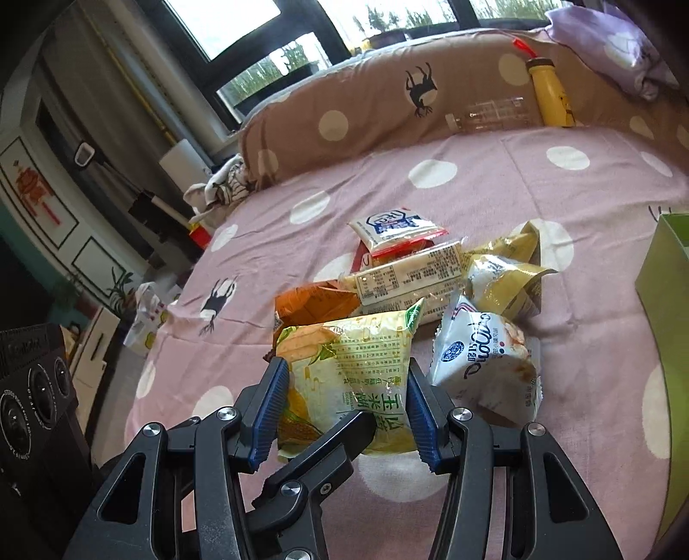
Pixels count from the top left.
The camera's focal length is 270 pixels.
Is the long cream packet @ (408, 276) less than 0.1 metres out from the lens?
No
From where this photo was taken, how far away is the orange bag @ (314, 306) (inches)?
7.1 inches
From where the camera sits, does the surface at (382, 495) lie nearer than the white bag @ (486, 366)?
No
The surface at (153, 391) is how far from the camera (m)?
0.290 metres
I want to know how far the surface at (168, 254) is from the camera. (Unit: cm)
135.5 centimetres
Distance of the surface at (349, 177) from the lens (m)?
0.404 metres
